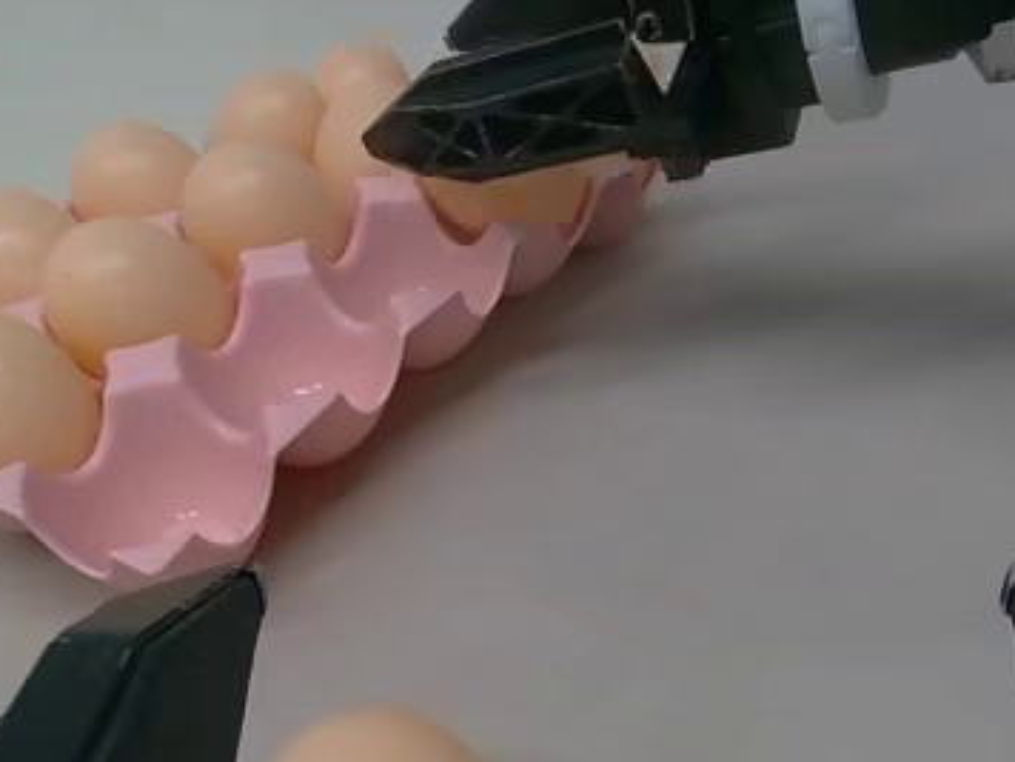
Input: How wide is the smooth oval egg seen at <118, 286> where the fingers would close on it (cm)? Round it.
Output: 4
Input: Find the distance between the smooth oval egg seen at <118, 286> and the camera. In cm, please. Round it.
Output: 25
